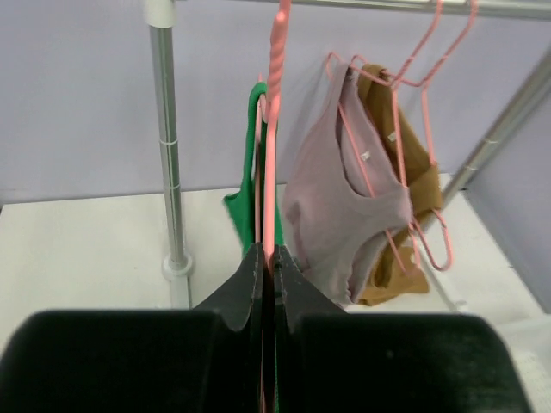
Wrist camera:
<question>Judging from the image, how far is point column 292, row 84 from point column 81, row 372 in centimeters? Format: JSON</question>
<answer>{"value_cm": 63.9}</answer>
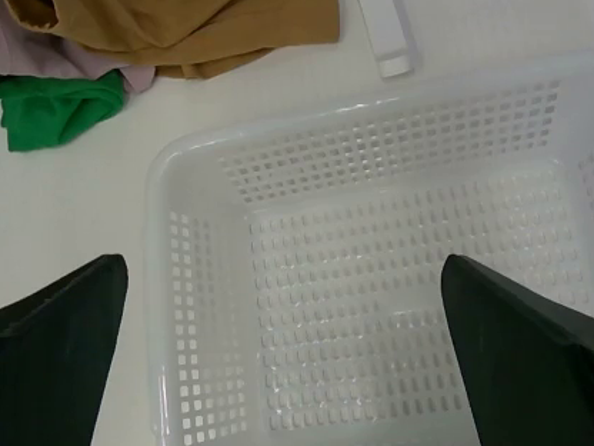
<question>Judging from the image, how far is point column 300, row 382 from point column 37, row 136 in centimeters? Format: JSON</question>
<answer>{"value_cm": 35.0}</answer>
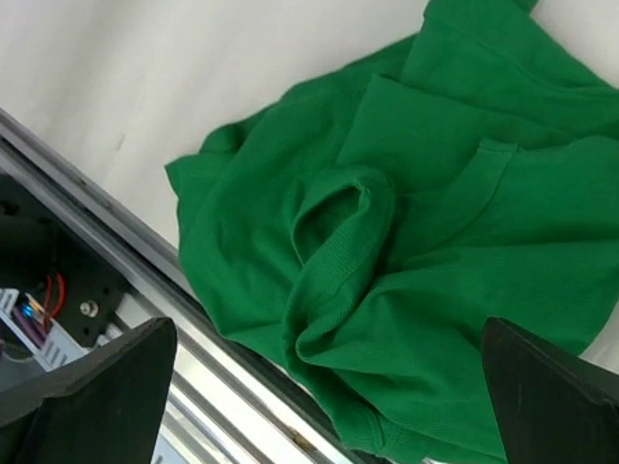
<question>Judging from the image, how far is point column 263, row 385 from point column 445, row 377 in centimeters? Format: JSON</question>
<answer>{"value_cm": 16.1}</answer>
